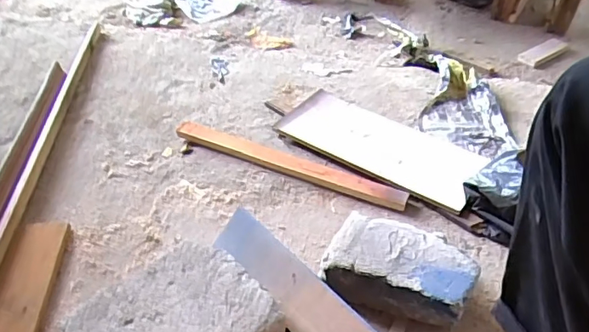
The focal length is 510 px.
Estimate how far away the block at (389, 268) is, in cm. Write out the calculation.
Opposite edges: (327, 246), (472, 288)
Real size ~ 22.4 cm
Size in pixels = sqrt((472 - 327)**2 + (288 - 246)**2) = 151 px
Distance = focal length * real size / size in pixels = 510 * 22.4 / 151 = 75.7 cm
